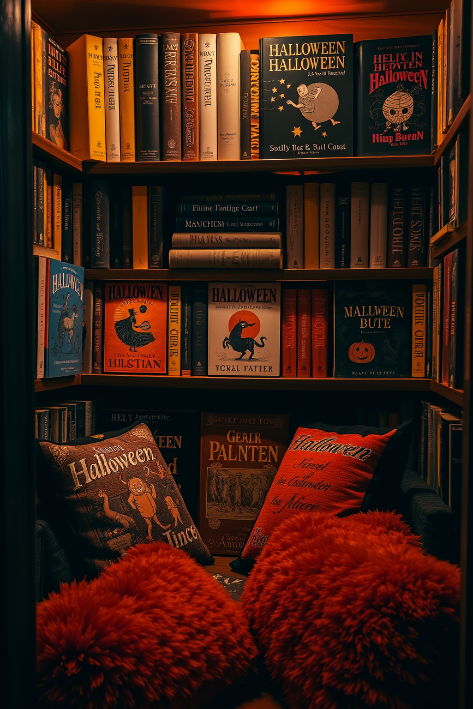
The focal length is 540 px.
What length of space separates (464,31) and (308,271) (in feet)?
3.40

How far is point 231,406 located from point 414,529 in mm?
780

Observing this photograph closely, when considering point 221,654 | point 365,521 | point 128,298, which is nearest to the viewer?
point 221,654

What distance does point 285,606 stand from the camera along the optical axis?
36.5 inches

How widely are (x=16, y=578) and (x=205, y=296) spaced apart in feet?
3.90

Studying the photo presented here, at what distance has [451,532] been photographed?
3.92ft

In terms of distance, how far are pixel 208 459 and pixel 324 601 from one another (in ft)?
3.04

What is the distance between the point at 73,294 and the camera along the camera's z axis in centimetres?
163

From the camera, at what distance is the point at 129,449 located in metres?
1.41

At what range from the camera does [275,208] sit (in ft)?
5.67

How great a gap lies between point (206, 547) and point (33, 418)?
882 millimetres

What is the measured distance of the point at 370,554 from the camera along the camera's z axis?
88 cm

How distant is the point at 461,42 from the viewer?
70 cm

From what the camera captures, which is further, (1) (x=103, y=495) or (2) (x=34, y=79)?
(2) (x=34, y=79)

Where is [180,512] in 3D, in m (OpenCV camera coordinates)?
(-0.15, 0.42, 1.42)

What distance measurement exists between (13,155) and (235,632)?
0.85 metres

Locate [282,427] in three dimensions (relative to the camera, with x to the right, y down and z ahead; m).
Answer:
(0.15, 0.23, 1.74)

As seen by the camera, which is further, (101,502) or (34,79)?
(34,79)

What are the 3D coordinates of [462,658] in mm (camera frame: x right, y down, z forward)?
(277, 372, 662)

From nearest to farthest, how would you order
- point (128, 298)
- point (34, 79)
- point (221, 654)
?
point (221, 654), point (34, 79), point (128, 298)

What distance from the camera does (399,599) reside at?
31.0 inches

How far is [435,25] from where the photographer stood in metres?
1.77
